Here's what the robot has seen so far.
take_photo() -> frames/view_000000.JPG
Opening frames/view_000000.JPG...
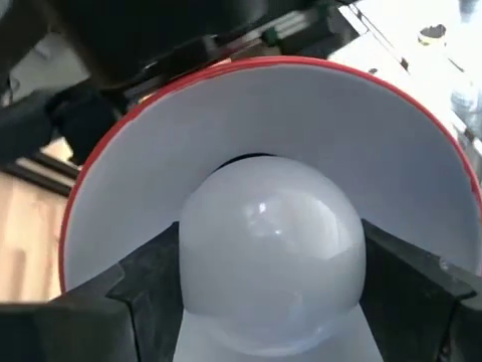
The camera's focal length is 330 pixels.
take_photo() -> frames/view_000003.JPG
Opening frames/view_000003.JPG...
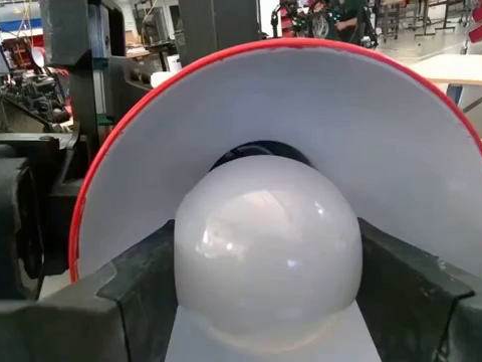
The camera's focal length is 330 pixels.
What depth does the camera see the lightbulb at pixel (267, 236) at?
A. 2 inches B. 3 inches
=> B
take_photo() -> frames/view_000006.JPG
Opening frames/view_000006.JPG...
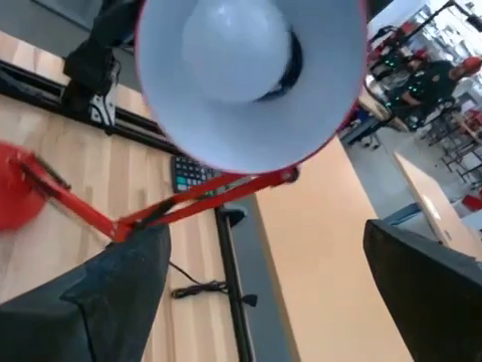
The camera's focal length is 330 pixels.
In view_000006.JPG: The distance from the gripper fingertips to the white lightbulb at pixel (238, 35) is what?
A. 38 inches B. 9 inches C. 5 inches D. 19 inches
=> C
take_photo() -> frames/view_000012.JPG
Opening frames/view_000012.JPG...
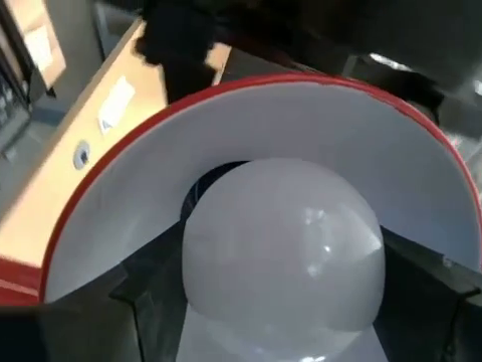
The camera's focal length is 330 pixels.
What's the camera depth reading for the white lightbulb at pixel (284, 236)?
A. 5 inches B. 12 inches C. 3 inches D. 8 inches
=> C
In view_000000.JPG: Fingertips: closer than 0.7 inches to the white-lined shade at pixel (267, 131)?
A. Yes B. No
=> B
